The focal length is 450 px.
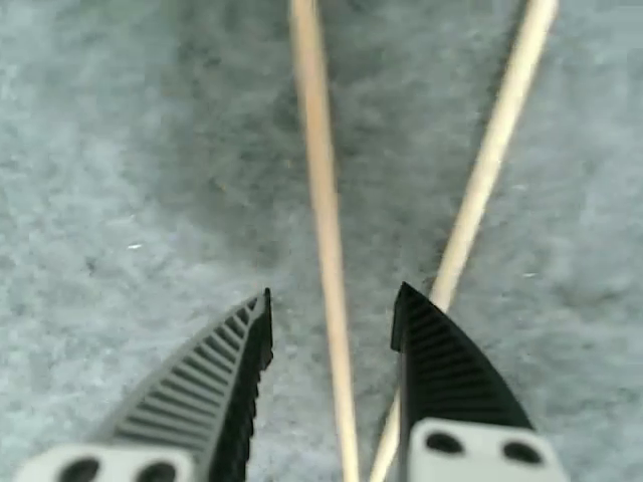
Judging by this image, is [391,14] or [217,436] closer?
[217,436]

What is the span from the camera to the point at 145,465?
68mm

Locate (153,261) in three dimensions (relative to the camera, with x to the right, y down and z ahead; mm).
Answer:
(-48, 6, 130)

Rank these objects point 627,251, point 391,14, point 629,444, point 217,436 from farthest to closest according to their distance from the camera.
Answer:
1. point 629,444
2. point 627,251
3. point 391,14
4. point 217,436

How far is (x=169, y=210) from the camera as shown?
4.89 inches

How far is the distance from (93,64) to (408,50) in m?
0.077

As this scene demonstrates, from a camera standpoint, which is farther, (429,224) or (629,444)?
(629,444)

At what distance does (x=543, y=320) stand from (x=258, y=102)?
10.3 centimetres

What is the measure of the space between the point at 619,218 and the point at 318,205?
8.2 centimetres

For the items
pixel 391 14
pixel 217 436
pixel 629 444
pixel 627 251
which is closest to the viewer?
pixel 217 436

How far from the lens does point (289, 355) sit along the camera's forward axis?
0.141 meters

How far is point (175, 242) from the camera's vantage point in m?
0.128

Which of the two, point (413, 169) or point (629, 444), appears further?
point (629, 444)

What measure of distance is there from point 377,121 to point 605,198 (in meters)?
0.066

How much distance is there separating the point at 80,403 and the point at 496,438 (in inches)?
5.20

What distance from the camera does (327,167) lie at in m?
0.120

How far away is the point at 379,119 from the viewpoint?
0.379 feet

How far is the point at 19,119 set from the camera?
0.380ft

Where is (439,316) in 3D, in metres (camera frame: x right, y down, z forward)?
(0.028, 0.018, 0.106)

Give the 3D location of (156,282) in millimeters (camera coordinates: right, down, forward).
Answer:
(-48, 12, 132)

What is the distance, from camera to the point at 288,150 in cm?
11.8

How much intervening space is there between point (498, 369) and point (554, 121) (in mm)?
76

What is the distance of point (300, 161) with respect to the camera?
11.9cm
